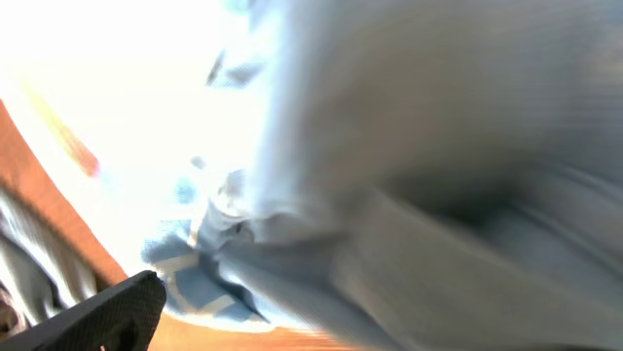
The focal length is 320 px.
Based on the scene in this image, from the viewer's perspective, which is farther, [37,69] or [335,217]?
[37,69]

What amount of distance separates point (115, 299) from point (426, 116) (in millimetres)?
101

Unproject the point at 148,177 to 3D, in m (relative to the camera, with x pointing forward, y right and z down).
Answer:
(0.168, -0.087, 0.001)

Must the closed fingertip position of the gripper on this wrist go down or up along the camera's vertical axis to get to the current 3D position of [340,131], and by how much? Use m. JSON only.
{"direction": "up", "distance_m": 0.050}

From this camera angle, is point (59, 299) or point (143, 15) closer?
point (143, 15)

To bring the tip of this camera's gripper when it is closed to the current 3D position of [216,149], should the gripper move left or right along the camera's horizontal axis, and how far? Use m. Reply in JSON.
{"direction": "left", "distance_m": 0.042}

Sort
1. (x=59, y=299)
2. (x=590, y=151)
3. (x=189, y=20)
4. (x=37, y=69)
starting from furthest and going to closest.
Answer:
(x=59, y=299), (x=37, y=69), (x=189, y=20), (x=590, y=151)

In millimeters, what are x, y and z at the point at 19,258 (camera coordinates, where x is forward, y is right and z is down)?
(240, -224, 63)

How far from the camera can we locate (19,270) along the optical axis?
23.9 centimetres

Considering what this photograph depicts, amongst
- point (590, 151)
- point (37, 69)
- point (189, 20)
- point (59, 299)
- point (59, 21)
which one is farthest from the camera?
point (59, 299)

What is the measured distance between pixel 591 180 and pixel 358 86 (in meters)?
0.077

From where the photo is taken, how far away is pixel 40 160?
0.204 m

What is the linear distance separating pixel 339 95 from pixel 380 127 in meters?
0.018

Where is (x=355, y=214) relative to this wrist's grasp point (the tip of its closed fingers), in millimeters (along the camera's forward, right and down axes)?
(28, 18, -19)

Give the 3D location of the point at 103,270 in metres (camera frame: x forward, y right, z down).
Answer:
(0.268, -0.178, 0.080)

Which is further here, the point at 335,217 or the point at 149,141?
the point at 149,141

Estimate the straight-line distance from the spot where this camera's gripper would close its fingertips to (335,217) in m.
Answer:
0.037

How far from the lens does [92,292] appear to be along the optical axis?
264mm

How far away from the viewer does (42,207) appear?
0.245 meters

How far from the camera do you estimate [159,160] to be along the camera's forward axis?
0.521 feet

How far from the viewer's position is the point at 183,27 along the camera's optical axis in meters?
0.117

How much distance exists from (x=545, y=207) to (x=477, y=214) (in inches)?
0.81

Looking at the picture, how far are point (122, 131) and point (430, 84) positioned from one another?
146mm

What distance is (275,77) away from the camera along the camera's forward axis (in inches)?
4.45

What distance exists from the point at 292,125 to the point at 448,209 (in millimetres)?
66

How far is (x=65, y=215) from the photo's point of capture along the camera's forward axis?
239mm

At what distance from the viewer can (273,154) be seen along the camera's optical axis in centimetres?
12.8
